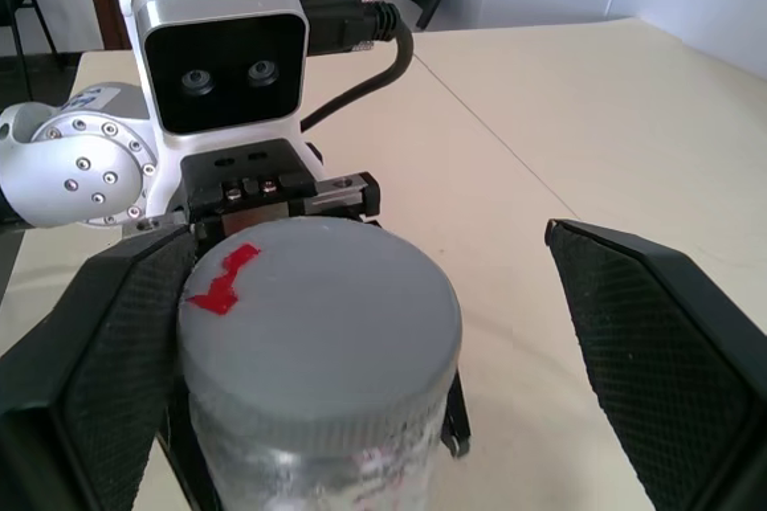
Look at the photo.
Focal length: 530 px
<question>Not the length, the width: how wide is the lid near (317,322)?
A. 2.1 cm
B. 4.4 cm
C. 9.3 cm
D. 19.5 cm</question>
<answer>B.</answer>
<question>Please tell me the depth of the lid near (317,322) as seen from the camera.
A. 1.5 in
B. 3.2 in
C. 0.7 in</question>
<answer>B.</answer>
